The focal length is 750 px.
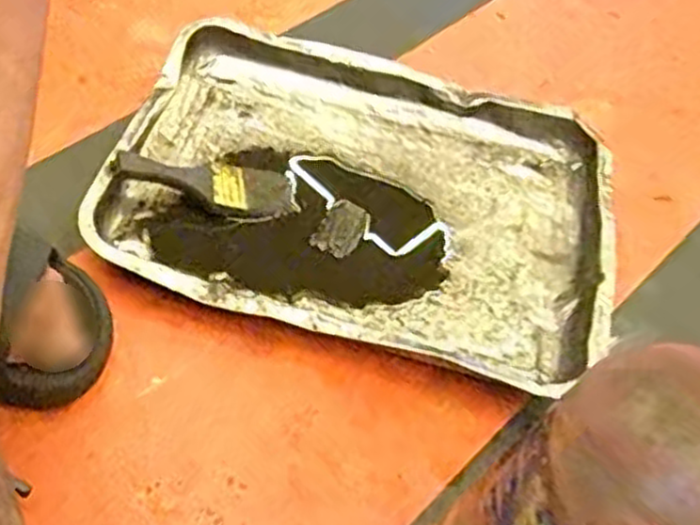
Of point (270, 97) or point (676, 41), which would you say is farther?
point (676, 41)

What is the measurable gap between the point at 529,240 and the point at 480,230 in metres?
0.038

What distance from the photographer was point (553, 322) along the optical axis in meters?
0.606

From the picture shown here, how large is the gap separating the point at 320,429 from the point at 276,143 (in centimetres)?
27.0

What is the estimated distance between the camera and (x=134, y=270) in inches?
21.05

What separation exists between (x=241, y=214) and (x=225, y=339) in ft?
0.375

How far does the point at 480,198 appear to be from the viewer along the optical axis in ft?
2.228

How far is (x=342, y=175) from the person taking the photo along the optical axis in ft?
2.215

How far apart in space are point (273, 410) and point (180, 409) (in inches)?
2.56

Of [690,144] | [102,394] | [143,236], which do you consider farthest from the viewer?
[690,144]

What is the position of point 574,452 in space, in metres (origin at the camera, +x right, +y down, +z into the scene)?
(0.070, 0.061, 0.278)

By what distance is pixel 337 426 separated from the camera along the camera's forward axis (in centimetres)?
53.6

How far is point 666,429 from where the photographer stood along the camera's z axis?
0.254 meters

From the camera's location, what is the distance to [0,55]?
0.995 ft

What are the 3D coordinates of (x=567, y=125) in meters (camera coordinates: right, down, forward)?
(0.179, -0.121, 0.700)

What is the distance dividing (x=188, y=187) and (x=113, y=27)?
0.260 meters

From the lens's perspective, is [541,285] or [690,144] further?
[690,144]

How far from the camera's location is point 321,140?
689 millimetres

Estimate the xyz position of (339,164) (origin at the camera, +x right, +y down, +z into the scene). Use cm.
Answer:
(-1.3, -8.9, 68.0)

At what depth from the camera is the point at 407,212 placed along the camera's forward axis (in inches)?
26.07

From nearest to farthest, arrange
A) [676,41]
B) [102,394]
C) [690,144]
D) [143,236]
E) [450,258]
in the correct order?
[102,394], [143,236], [450,258], [690,144], [676,41]

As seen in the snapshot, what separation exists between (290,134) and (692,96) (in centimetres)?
42.0
